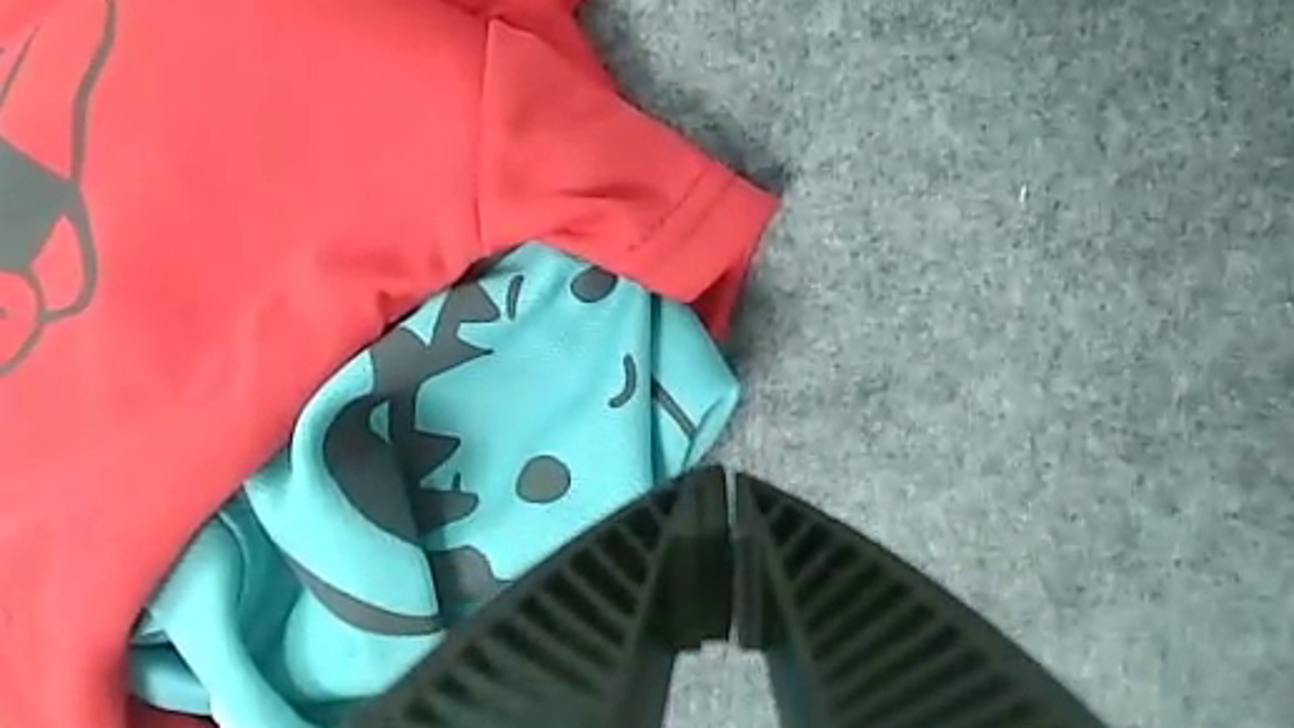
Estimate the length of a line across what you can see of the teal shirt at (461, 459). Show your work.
Real size ≈ 12.4 cm
Edge pixels: (149, 702), (667, 300)
Size in pixels = √((667 - 149)² + (702 - 300)²) = 656 px
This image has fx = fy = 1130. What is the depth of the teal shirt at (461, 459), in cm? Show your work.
Distance from the camera = focal length · real size / size in pixels = 1130 · 12.4 / 656 = 21.4 cm
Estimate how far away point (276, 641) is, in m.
0.20
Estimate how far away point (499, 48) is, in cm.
21.7
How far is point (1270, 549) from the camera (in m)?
0.25
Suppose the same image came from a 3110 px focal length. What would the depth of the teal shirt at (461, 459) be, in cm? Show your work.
Distance from the camera = focal length · real size / size in pixels = 3110 · 12.4 / 656 = 58.8 cm
